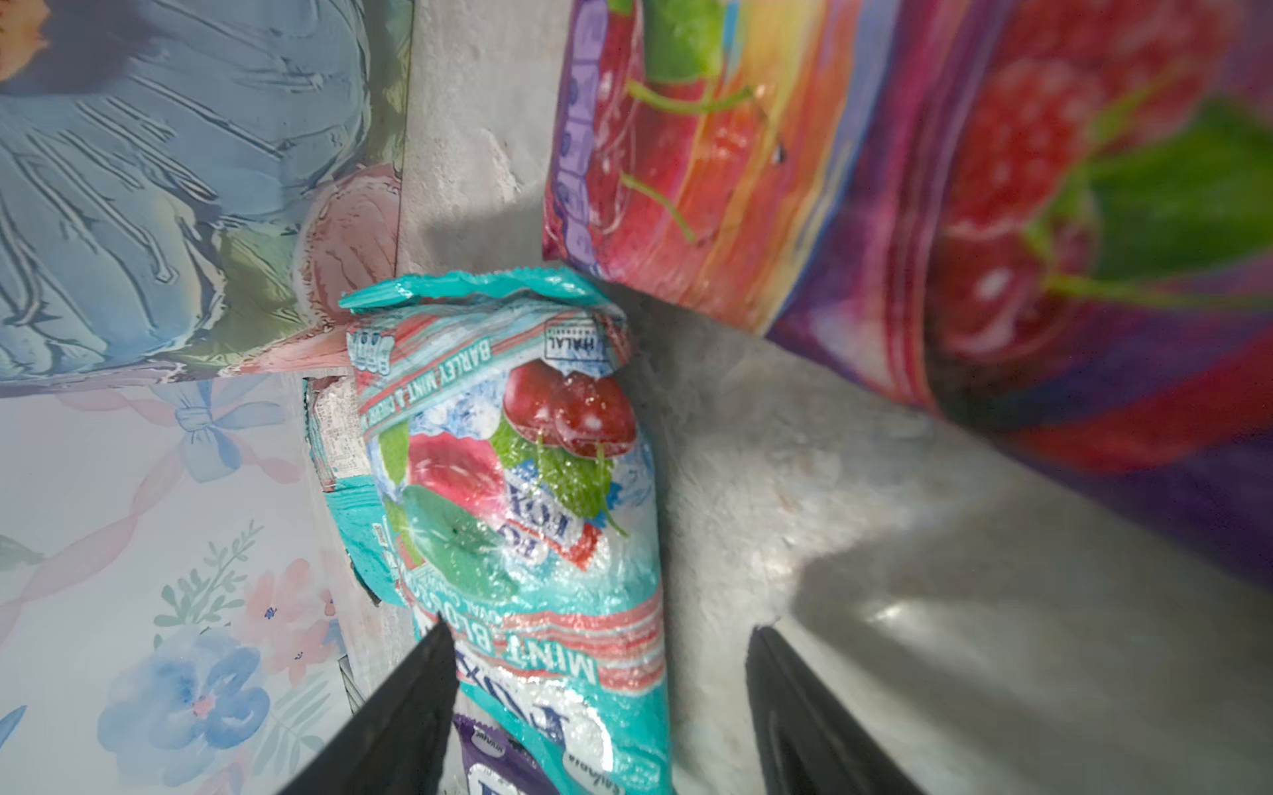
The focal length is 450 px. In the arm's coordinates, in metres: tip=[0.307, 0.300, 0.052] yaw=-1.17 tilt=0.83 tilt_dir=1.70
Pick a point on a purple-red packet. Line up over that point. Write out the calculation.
Purple-red packet: at (965, 206)
Where the gripper would land: (696, 573)
Gap right in the image ≈ 0.047 m
Gap up in the image ≈ 0.079 m
Image right, in the arm's axes = (cos(yaw), sin(yaw)) = (cos(-1.17), sin(-1.17)) = (0.390, -0.921)
Image up, in the arm's axes = (-sin(yaw), cos(yaw)) = (0.921, 0.390)
Move = gap right · image right + gap up · image up = 0.047 · (0.390, -0.921) + 0.079 · (0.921, 0.390) = (0.091, -0.012) m
Target = tip + move = (0.307, 0.300) + (0.091, -0.012) = (0.398, 0.288) m
Length of the move = √(0.091² + (-0.012)²) = 0.092 m
Lined up before the move (within 0.02 m)? 0.092 ≥ 0.02, so no
